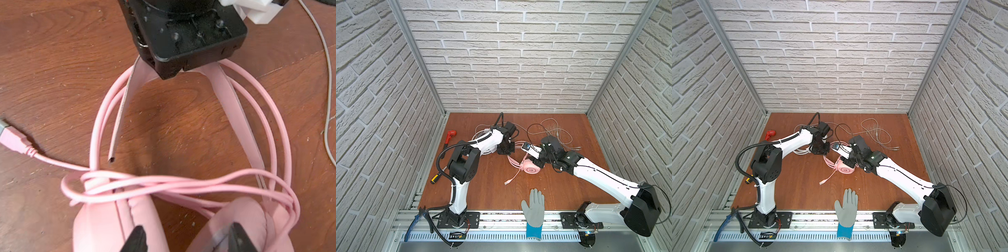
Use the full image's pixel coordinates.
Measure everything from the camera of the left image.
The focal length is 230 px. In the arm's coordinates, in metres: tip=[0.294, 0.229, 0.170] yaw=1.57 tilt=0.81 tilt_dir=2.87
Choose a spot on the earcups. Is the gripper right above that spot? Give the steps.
Earcups: pixel (103, 243)
Going straight down, the gripper lands at: (142, 203)
Offset right in the image: about -0.032 m
Offset up in the image: about -0.010 m
Image right, in the arm's axes = (cos(yaw), sin(yaw)) = (cos(1.57), sin(1.57)) = (0.001, 1.000)
Image up, in the arm's axes = (-sin(yaw), cos(yaw)) = (-1.000, 0.001)
Move = offset right * image right + offset up * image up = -0.032 * (0.001, 1.000) + (-0.010) * (-1.000, 0.001) = (0.010, -0.032) m
New position = tip + move = (0.294, 0.229) + (0.010, -0.032) = (0.304, 0.197) m
Distance to move = sqrt(0.010^2 + (-0.032)^2) = 0.034 m
Lined up (within 0.02 m)? 0.034 >= 0.02, so no
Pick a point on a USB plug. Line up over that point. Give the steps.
USB plug: pixel (8, 137)
Going straight down, the gripper lands at: (142, 203)
Offset right in the image: about -0.132 m
Offset up in the image: about 0.060 m
Image right, in the arm's axes = (cos(yaw), sin(yaw)) = (cos(1.57), sin(1.57)) = (0.001, 1.000)
Image up, in the arm's axes = (-sin(yaw), cos(yaw)) = (-1.000, 0.001)
Move = offset right * image right + offset up * image up = -0.132 * (0.001, 1.000) + 0.060 * (-1.000, 0.001) = (-0.060, -0.132) m
New position = tip + move = (0.294, 0.229) + (-0.060, -0.132) = (0.234, 0.097) m
Distance to move = sqrt((-0.060)^2 + (-0.132)^2) = 0.145 m
Lined up already (within 0.02 m)? 0.145 >= 0.02, so no
